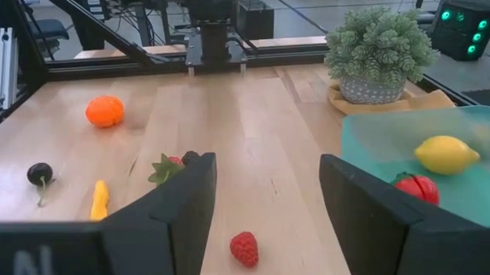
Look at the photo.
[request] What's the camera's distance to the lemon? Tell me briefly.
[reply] The estimated depth of the lemon from the camera is 29 cm.
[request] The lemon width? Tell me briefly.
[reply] Measured across, the lemon comes to 5 cm.
